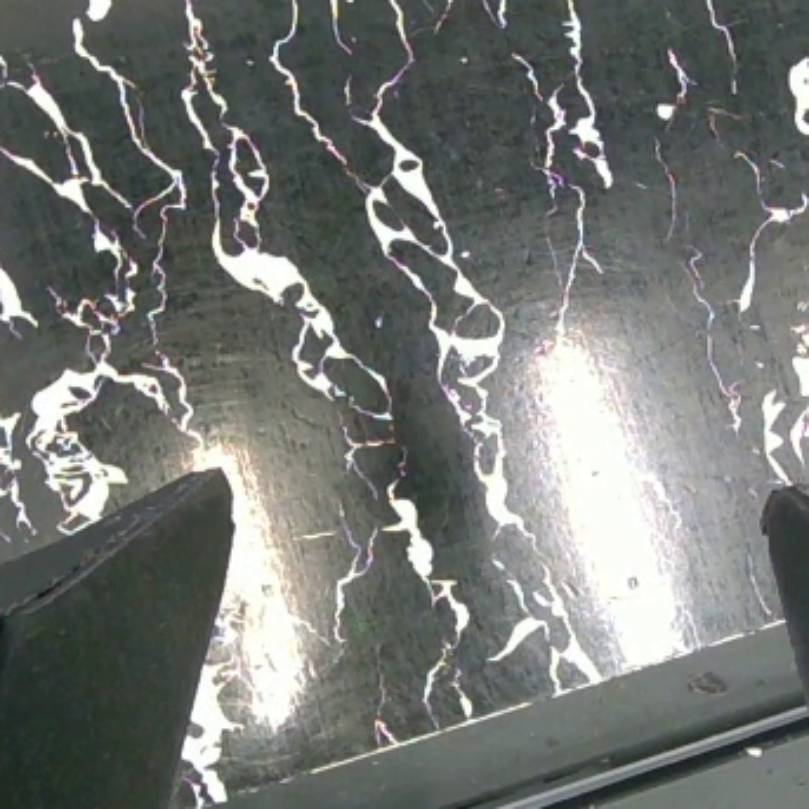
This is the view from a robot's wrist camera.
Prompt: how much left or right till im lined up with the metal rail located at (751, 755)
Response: It's 0.089 m right.

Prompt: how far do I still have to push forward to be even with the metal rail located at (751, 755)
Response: Approximately 0.035 m.

